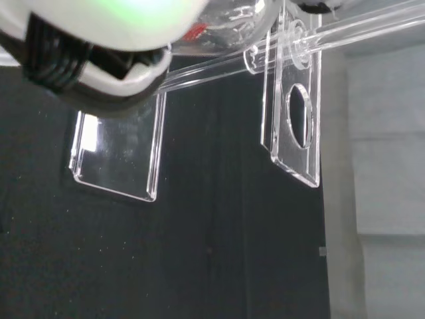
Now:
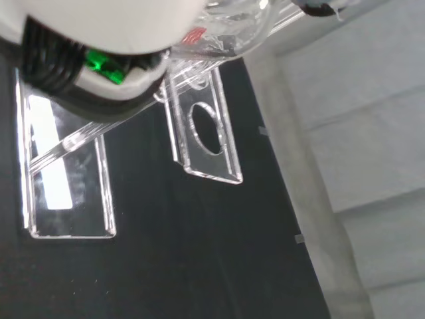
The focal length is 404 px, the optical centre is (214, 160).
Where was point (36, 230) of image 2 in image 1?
[79, 174]
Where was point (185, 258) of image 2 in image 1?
[213, 241]
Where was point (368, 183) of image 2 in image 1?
[403, 213]
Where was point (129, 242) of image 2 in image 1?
[165, 210]
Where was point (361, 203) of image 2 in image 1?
[390, 231]
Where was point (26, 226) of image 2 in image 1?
[70, 167]
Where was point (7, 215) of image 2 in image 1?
[55, 150]
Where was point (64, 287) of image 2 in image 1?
[93, 241]
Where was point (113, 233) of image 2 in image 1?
[153, 198]
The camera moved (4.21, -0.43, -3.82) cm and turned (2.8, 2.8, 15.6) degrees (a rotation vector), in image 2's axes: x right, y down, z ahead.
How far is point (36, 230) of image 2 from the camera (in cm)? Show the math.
Same point in image 1: (79, 174)
Lens distortion: small
Without the rotation = (79, 174) rotated by (-2.8, -2.8, -15.6) degrees = (68, 233)
Disparity in x = 68 - 36 = 32 px
Pixels from centre = 68 - 214 = -146 px
Depth = (focal length * move right - pixels from centre * move ahead) / disparity = (404 * 4.21 - (-146) * (-3.82)) / 32 = (1700.84 - 557.72) / 32 = 1143.12 / 32 = 35.7 cm
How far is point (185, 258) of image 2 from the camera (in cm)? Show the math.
Same point in image 1: (213, 241)
Lens distortion: small
Without the rotation = (213, 241) rotated by (-2.8, -2.8, -15.6) degrees = (218, 261)
Disparity in x = 218 - 185 = 33 px
Pixels from centre = 218 - 214 = 4 px
Depth = (focal length * move right - pixels from centre * move ahead) / disparity = (404 * 4.21 - 4 * (-3.82)) / 33 = (1700.84 - (-15.28)) / 33 = 1716.12 / 33 = 52.0 cm
